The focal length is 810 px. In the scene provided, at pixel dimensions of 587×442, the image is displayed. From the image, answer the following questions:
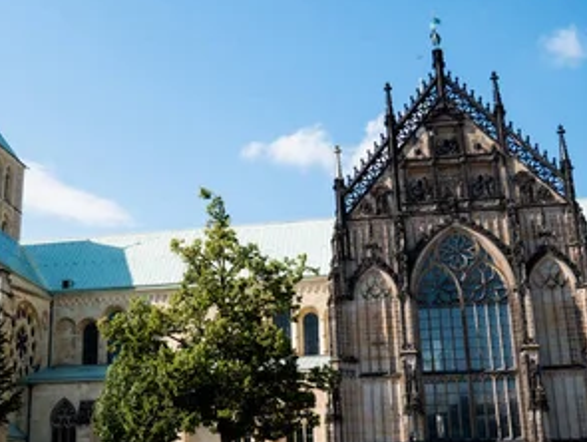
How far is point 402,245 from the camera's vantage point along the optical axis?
1780 inches

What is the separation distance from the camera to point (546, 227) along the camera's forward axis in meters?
46.0

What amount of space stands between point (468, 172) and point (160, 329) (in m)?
26.9

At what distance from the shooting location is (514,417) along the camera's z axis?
43.5 metres

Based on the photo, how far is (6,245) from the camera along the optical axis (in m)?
56.3

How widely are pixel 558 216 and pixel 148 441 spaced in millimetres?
27626

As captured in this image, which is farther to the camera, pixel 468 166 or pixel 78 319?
pixel 78 319

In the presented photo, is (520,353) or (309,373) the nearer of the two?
(309,373)

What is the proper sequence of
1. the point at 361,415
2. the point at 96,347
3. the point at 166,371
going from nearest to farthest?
the point at 166,371
the point at 361,415
the point at 96,347

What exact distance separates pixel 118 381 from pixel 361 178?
69.9 ft

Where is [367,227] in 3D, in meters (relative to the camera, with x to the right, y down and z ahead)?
(4.09, 0.40, 46.63)

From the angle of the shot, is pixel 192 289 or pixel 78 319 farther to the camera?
pixel 78 319

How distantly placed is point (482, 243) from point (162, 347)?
25272 millimetres

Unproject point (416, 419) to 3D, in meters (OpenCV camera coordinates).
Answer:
(6.20, 10.09, 42.33)

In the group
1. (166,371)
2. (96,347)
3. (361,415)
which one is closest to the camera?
(166,371)

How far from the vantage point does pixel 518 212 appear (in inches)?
1816

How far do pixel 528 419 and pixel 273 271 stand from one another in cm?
2283

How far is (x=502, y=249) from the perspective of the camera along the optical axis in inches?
1793

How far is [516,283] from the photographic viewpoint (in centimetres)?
4472

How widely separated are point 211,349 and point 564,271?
87.4 ft

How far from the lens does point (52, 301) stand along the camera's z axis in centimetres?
5768

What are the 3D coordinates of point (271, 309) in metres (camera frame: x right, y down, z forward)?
(-0.73, 2.84, 26.09)

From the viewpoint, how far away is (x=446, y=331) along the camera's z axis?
45214 mm
